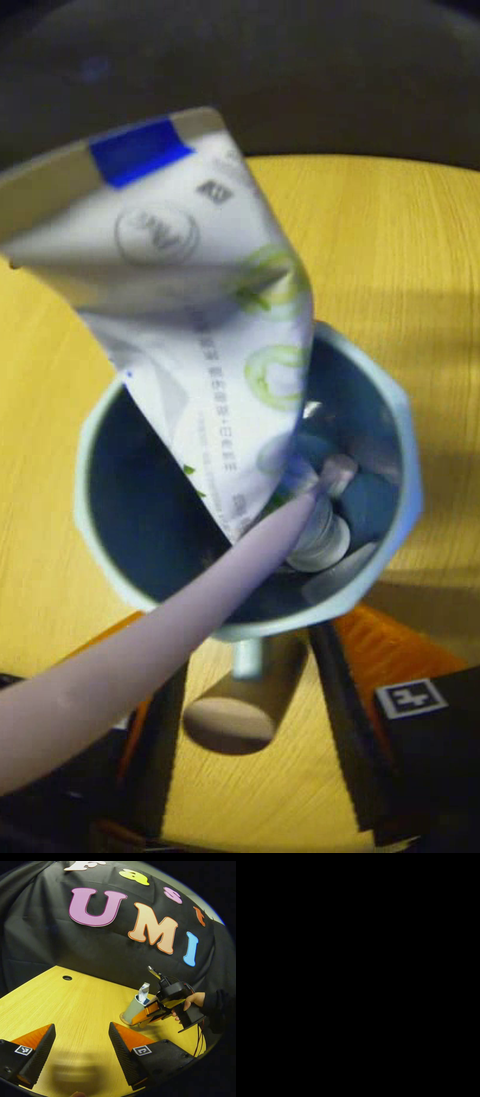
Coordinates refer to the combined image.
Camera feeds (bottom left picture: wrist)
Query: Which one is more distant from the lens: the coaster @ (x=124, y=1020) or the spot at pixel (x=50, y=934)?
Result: The spot at pixel (x=50, y=934)
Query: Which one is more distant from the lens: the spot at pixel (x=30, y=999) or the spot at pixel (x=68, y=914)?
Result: The spot at pixel (x=68, y=914)
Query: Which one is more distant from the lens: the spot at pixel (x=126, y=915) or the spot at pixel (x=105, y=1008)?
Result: The spot at pixel (x=126, y=915)
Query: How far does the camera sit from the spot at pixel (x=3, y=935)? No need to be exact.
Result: 28 centimeters
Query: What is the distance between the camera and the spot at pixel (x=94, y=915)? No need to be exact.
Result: 47 centimeters
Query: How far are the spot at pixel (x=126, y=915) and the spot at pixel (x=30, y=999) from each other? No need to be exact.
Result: 66 centimeters
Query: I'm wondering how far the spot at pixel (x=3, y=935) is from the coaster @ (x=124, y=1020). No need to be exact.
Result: 86 centimeters
